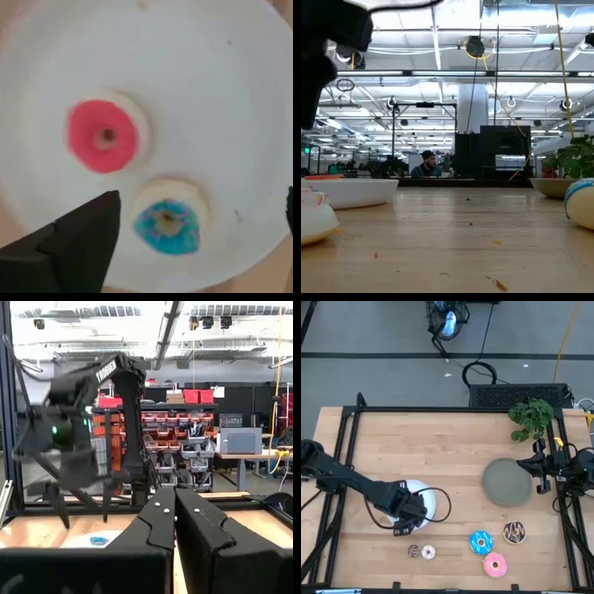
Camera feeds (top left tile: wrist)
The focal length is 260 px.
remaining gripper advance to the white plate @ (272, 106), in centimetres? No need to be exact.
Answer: 6 centimetres
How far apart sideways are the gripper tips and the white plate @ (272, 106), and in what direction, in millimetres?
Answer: Right: 45 millimetres
